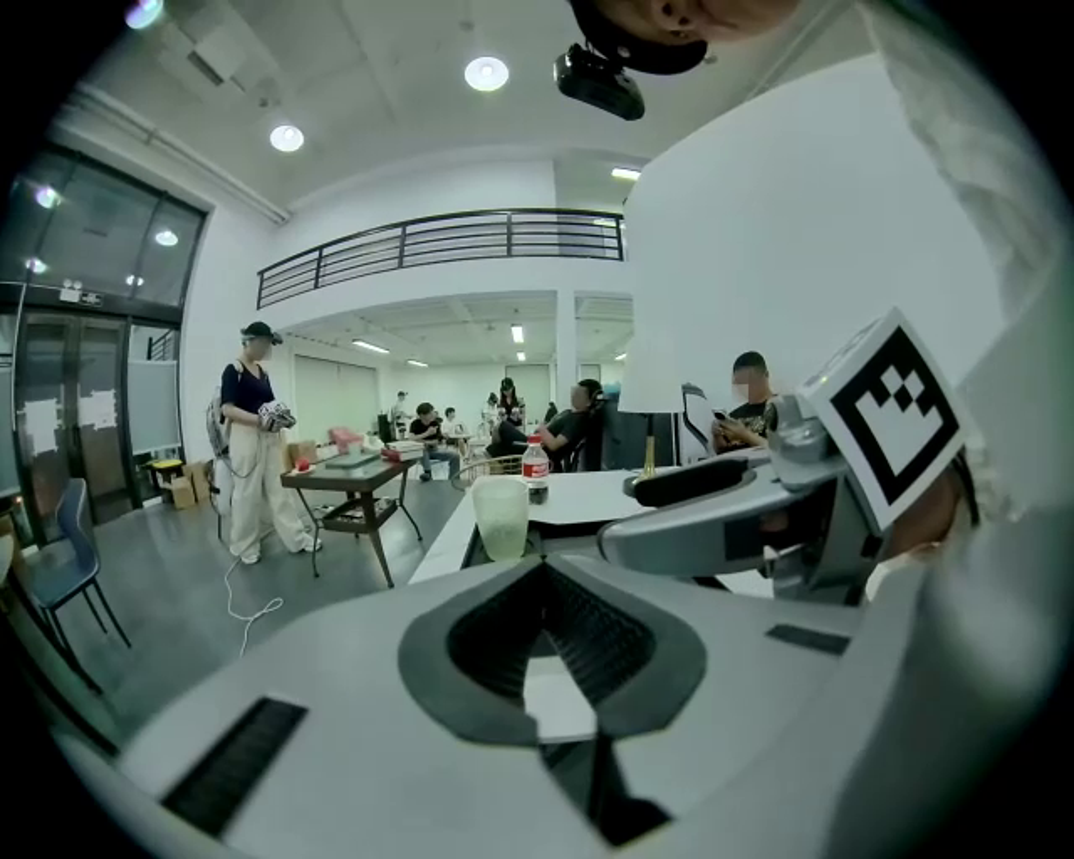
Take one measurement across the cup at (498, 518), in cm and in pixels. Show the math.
True size ≈ 7.0 cm
Edges: (475, 518), (527, 518)
Size in pixels = 527 - 475 = 52 px
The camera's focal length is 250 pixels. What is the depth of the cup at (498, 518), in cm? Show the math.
Depth = focal length · true size / size in pixels = 250 · 7.0 / 52 = 33.7 cm
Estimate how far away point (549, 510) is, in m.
0.547
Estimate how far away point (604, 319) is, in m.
4.209
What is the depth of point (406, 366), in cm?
646.3
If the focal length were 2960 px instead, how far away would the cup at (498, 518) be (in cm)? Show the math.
Depth = focal length · true size / size in pixels = 2960 · 7.0 / 52 = 398.5 cm
